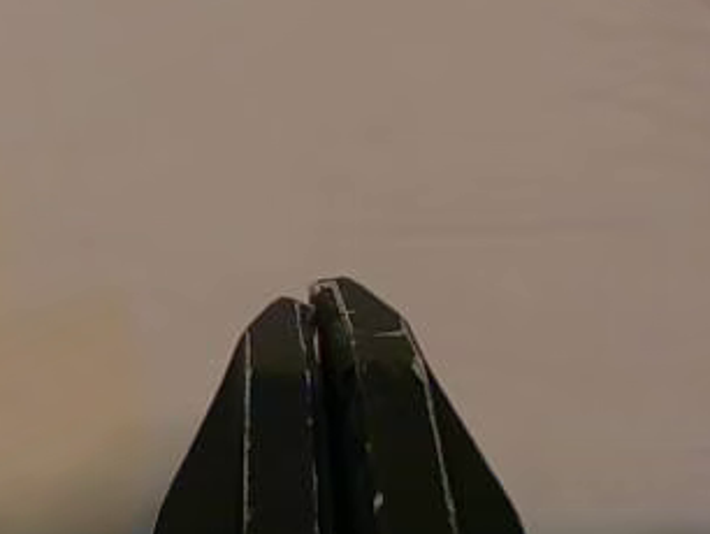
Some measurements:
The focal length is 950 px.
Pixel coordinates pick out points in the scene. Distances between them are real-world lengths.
Please give distance of the spot at (680,261) from the spot at (671,133). Roughly is fine. Answer in a sentence. It comes to 5 cm.
Can you tell if the spot at (300,42) is more than 61 cm away from the camera? no
closer one? the spot at (502,314) / the spot at (467,68)
Answer in a sentence. The closer one is the spot at (502,314).
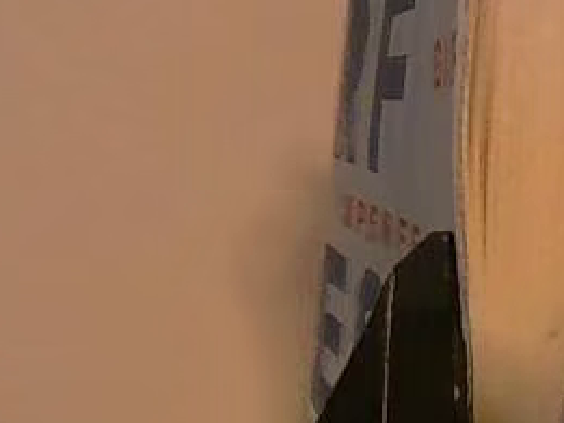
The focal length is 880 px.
Please give distance of the spot at (204,337) from the spot at (11,314). Roughly is fine. Answer in a sentence. It comes to 10 cm.
Can you tell if the spot at (204,337) is more than 80 cm away from the camera? no
closer one? the spot at (556,355) / the spot at (29,247)
Answer in a sentence. The closer one is the spot at (556,355).
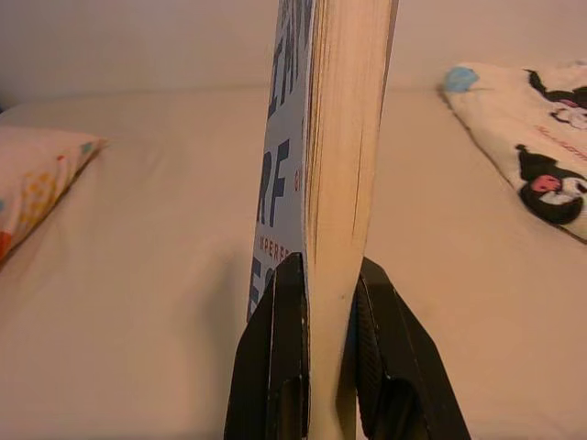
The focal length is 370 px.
Please give distance of the spot at (188,104) from the spot at (426,364). Roughly is fine. Answer in a sentence. It comes to 95 cm.
Can you tell if the spot at (188,104) is more than 60 cm away from the camera? yes
closer one? the spot at (71,266) / the spot at (341,164)
Answer in a sentence. The closer one is the spot at (341,164).
